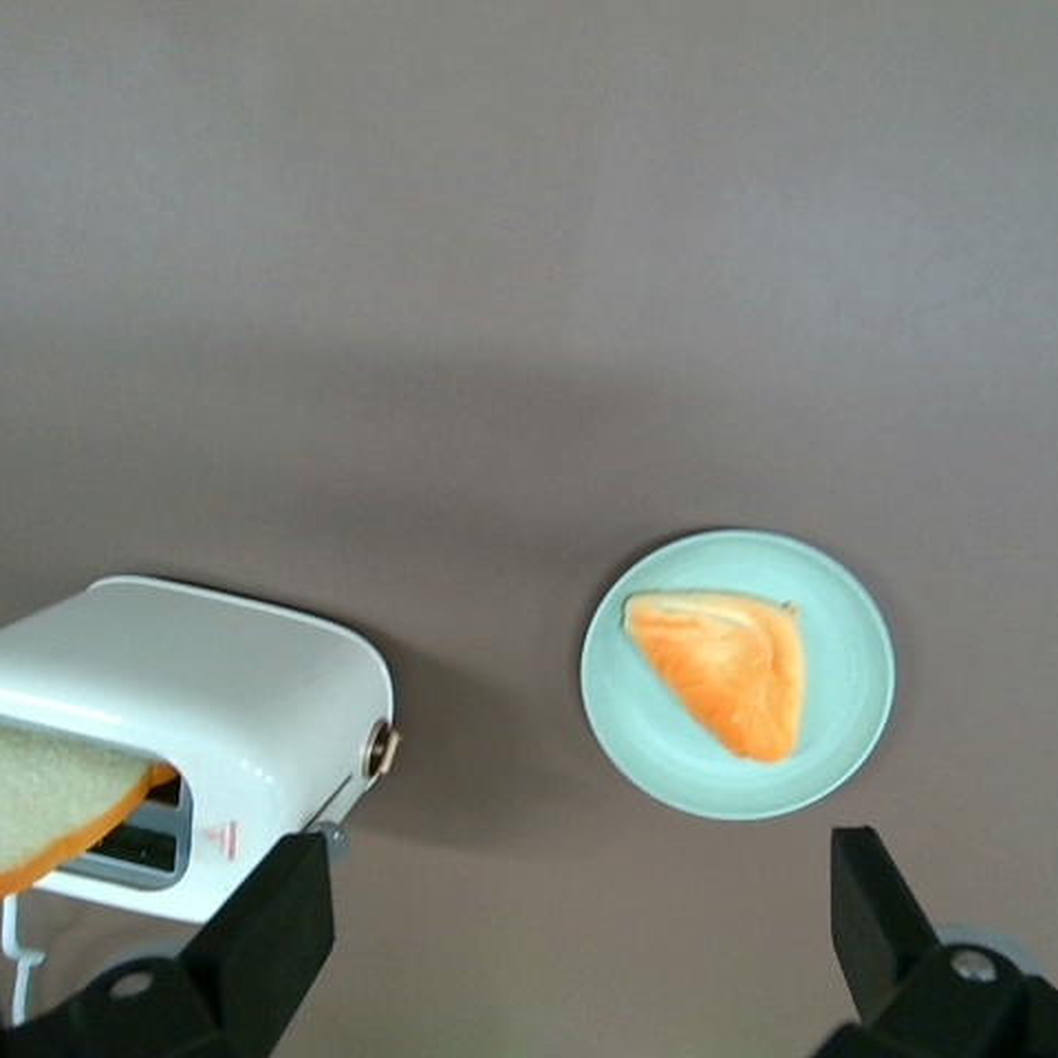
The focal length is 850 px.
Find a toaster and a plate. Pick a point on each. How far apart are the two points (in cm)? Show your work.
Toaster: at (263, 699), depth: about 47.1 cm
Plate: at (655, 743), depth: about 57.9 cm
Difference in the image plane: about 22.6 cm
Depth difference = 57.9 - 47.1 = 10.8 cm
Total distance = sqrt(difference in the image plane^2 + depth difference^2) = sqrt(22.6^2 + 10.8^2) = 25.0 cm
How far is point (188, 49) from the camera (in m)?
0.504
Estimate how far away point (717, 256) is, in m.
0.507
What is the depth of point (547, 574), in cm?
56.4
